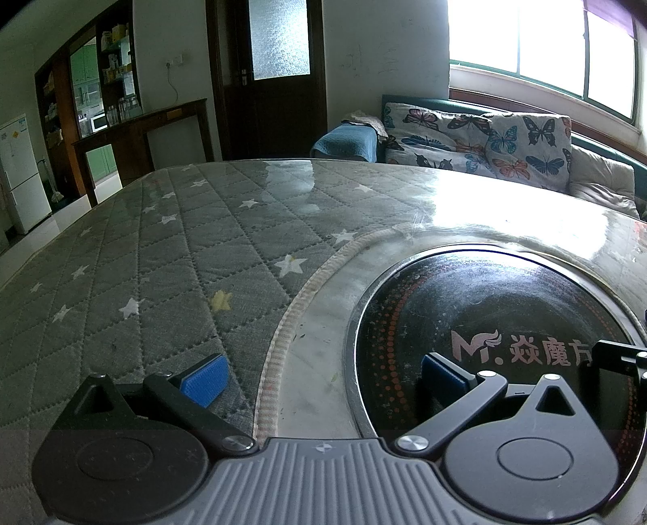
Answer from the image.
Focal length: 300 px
Find which of the surface at (x=119, y=318) and the surface at (x=529, y=222) lies farther from the camera. -> surface at (x=529, y=222)
Need to know the nearer one: the surface at (x=264, y=265) or the surface at (x=310, y=221). -> surface at (x=264, y=265)
Say which is nearer to the lens: the surface at (x=123, y=96) or the surface at (x=96, y=366). -> surface at (x=96, y=366)
